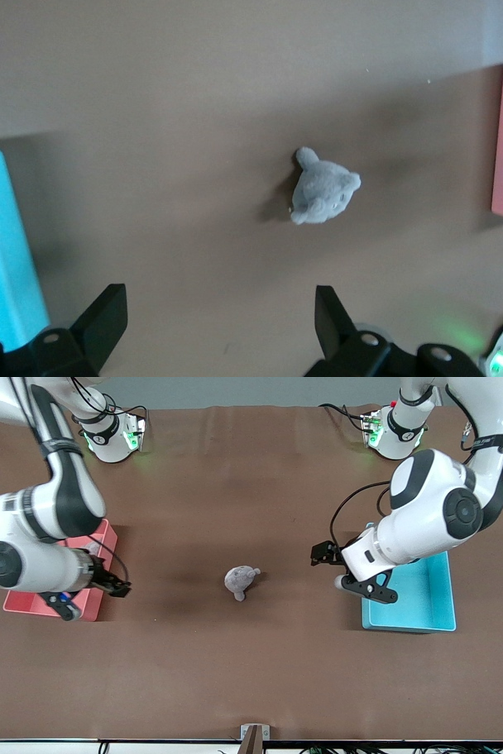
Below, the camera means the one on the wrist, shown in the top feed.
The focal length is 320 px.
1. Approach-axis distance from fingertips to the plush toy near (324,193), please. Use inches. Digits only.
10.3
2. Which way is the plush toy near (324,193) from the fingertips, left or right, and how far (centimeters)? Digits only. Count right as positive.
12.0
